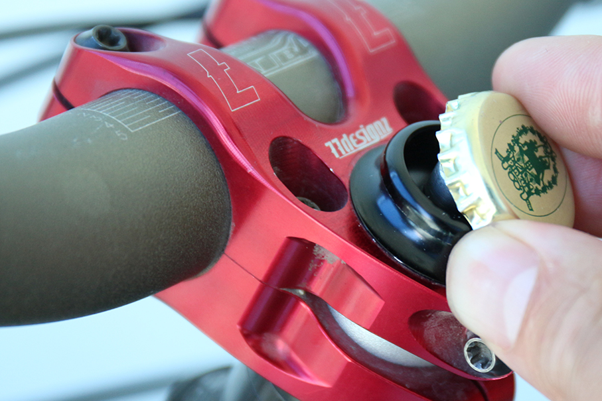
The distance of the gold bottle cap located at (502, 162) from the spot at pixel (246, 259) is about 2.0 inches.
The distance of the spot at pixel (266, 16) from the black stem bolt head located at (103, 38) is about 1.7 inches.
The distance of the spot at pixel (269, 121) from the spot at pixel (526, 359) is about 2.5 inches.
The scene depth at the gold bottle cap located at (502, 162) is 8.3 inches.
Of the pair the spot at pixel (266, 16) and the spot at pixel (526, 359), the one farther out is the spot at pixel (266, 16).
In this image, the depth of the black stem bolt head located at (103, 38) is roughly 8.7 inches.
